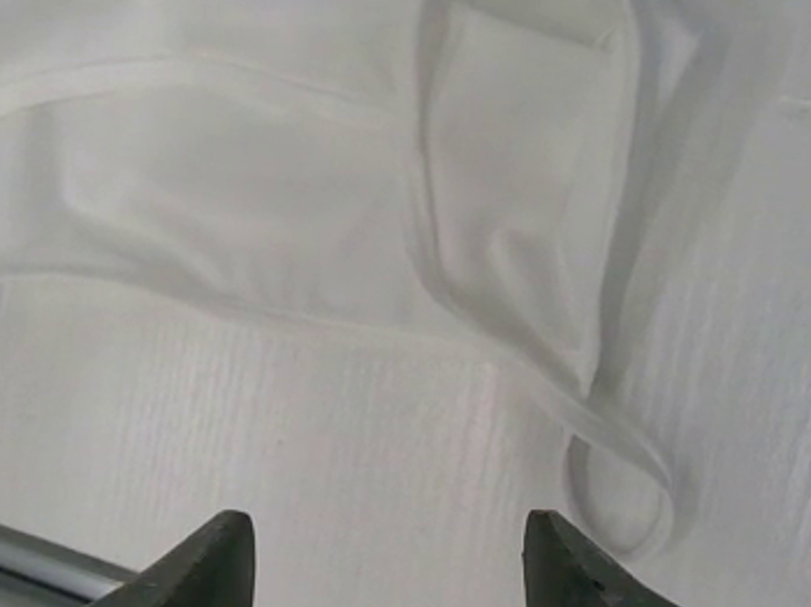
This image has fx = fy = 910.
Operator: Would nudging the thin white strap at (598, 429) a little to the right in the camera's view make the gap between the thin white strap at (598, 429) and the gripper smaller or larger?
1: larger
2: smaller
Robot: 1: larger
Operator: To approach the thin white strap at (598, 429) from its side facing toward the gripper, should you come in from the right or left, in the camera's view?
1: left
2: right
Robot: 1: left
